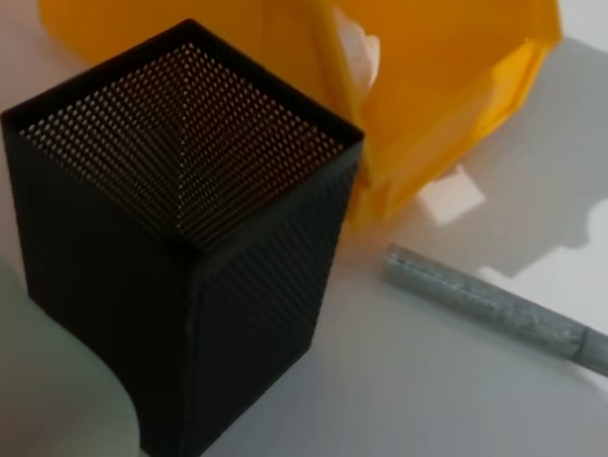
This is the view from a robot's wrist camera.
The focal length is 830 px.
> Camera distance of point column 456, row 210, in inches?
about 15 inches
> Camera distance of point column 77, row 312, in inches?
about 10 inches
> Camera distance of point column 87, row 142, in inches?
about 10 inches
